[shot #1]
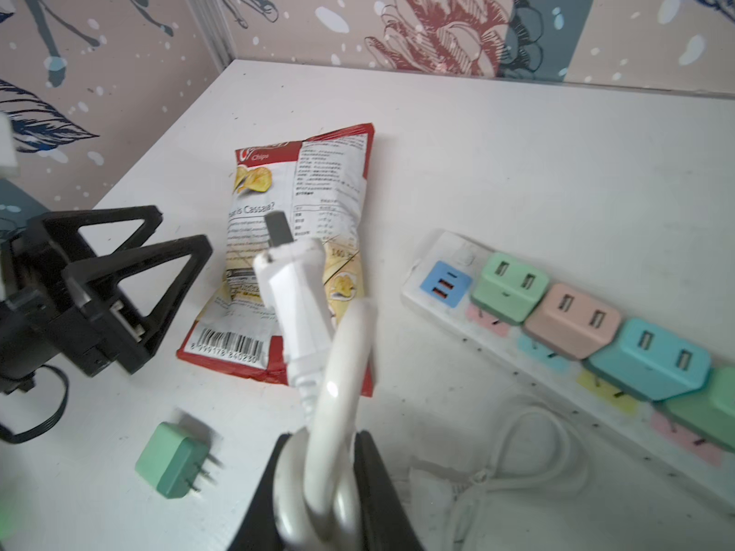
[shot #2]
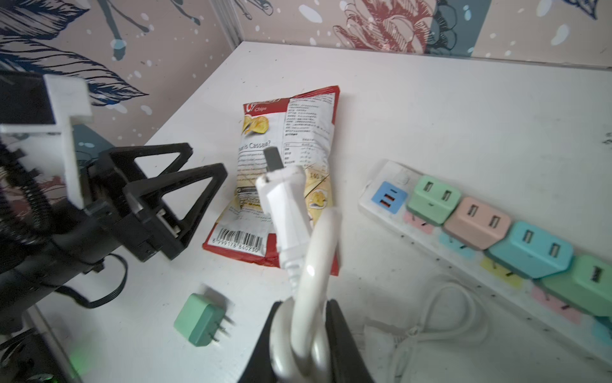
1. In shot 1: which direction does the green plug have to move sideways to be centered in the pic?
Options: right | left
right
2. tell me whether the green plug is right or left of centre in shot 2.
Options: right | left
left
